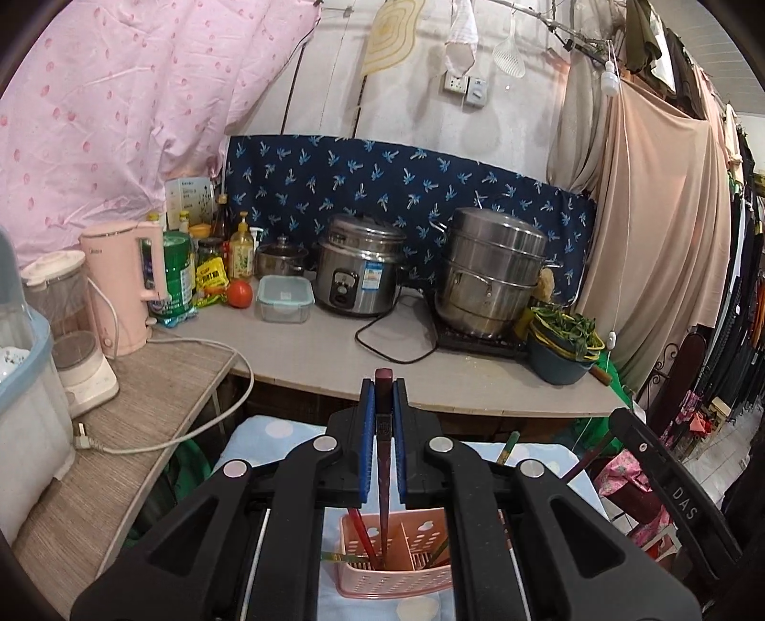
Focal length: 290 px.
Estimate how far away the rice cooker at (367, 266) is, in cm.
80.5
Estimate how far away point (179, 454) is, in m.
0.478
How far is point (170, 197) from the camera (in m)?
0.697
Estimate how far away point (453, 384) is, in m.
0.625
